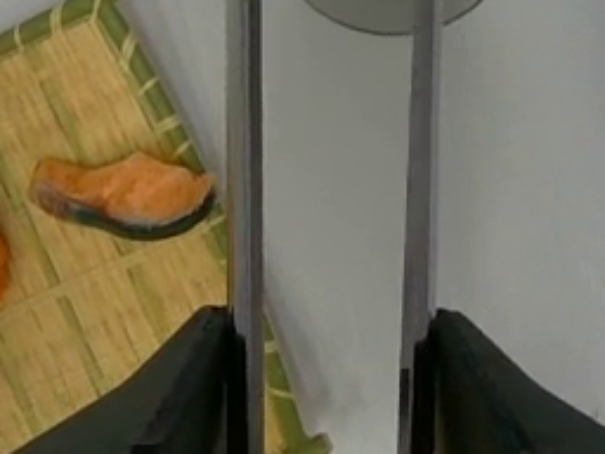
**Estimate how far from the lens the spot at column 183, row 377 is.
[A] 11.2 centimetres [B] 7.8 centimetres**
[A] 11.2 centimetres

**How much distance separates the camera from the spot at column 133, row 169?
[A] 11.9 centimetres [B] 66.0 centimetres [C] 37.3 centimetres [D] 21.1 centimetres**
[C] 37.3 centimetres

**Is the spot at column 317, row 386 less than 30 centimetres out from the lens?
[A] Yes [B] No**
[B] No

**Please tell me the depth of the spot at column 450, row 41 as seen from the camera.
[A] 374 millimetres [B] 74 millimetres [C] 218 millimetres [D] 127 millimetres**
[A] 374 millimetres

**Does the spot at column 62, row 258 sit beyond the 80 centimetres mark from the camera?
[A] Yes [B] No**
[B] No

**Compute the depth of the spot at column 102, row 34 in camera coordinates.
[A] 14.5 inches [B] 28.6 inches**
[A] 14.5 inches

